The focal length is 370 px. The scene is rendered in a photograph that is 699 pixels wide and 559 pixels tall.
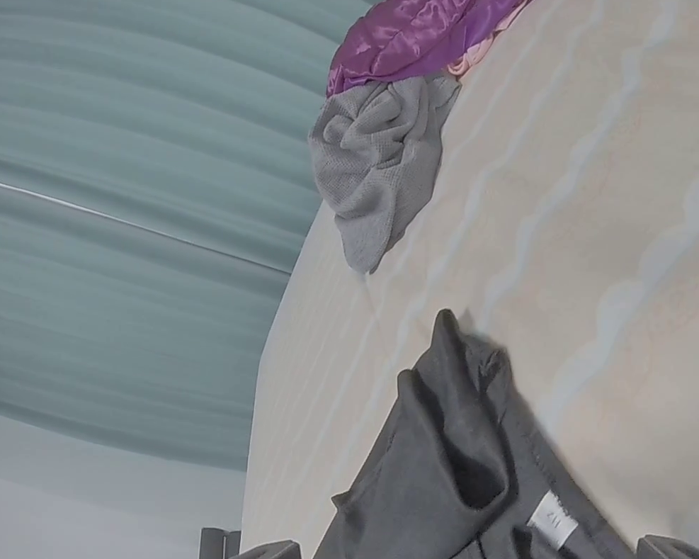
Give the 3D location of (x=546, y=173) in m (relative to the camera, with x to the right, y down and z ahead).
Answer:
(0.103, -0.063, 0.183)

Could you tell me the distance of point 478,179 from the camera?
0.843 feet

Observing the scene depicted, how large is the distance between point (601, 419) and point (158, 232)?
6.163 feet

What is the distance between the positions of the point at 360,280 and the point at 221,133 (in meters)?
1.339

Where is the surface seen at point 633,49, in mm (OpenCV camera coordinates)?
(138, -135, 149)

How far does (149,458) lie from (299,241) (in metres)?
1.916

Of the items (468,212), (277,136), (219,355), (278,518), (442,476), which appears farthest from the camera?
(219,355)

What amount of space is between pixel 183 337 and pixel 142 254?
483 mm

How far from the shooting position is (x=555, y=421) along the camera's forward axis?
4.71 inches

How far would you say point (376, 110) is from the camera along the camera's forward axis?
14.51 inches

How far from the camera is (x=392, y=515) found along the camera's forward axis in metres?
0.182

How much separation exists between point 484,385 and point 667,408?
91 millimetres

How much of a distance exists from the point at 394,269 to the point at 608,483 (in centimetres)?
28.0

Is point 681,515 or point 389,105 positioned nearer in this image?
point 681,515

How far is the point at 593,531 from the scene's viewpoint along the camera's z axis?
83 millimetres

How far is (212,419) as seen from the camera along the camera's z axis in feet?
7.374

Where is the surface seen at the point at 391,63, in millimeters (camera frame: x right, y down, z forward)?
(35, -240, 394)

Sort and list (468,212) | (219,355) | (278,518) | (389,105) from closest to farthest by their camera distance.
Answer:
(468,212) < (389,105) < (278,518) < (219,355)

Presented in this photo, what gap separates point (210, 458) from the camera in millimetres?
2421

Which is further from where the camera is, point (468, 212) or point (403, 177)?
point (403, 177)

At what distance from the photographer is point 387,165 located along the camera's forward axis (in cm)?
35.4

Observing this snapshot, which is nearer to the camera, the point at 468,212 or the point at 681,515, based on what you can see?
the point at 681,515

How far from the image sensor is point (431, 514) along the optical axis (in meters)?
0.149
